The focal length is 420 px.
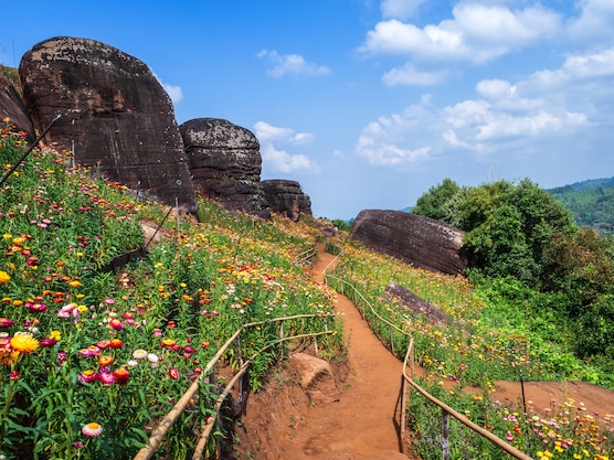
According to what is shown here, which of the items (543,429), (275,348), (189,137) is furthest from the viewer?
(189,137)

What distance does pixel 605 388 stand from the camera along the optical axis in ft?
40.0

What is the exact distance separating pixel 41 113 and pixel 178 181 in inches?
224

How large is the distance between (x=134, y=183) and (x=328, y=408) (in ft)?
44.7

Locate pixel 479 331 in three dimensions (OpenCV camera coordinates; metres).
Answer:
(6.83, 4.01, 16.48)

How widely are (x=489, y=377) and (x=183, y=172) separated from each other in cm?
1478

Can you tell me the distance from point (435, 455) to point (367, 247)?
27689 mm

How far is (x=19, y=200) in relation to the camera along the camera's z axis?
694 cm

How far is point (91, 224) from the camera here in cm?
714

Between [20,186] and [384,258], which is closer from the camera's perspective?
[20,186]

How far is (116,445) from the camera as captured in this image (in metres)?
2.55

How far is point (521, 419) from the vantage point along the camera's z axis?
6667 mm

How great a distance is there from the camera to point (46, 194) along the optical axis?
7.34 metres

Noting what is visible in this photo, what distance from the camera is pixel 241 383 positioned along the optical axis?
5403mm

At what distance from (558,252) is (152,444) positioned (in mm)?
28816

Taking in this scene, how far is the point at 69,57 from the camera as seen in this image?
56.2 ft

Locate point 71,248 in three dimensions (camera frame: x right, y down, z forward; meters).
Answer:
(-3.13, 0.25, 5.65)

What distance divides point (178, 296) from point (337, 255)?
22.1 metres

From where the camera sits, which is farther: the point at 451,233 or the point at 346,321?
the point at 451,233

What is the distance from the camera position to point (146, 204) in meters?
13.5

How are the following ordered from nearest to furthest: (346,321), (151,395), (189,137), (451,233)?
(151,395) < (346,321) < (189,137) < (451,233)

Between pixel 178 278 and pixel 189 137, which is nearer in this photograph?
pixel 178 278

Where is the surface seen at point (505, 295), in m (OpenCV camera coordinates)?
(12.25, 4.03, 25.76)
